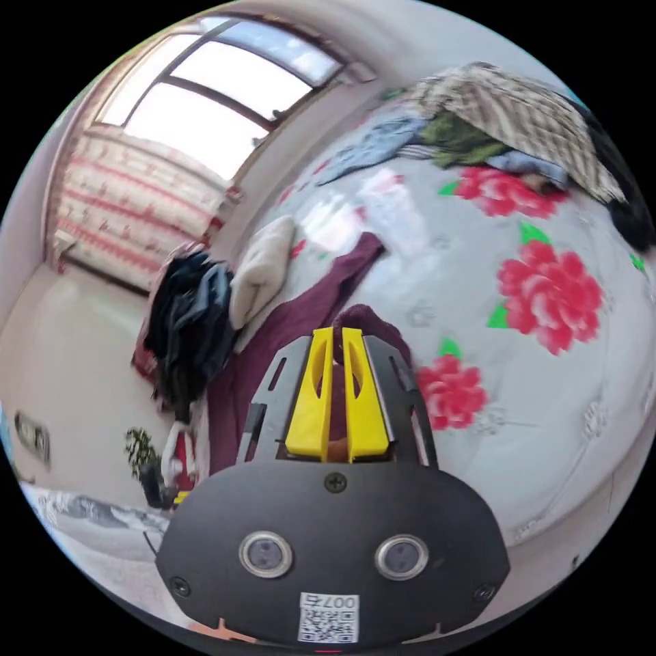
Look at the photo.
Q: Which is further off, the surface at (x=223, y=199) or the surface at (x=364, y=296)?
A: surface at (x=223, y=199)
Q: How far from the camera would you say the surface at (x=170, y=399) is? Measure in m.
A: 0.837
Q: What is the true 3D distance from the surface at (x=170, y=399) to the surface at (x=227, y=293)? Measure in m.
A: 0.755
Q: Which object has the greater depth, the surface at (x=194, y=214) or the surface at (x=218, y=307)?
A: surface at (x=194, y=214)
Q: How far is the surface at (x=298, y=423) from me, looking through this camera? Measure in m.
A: 0.067
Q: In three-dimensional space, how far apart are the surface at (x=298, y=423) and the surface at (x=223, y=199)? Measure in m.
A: 1.972
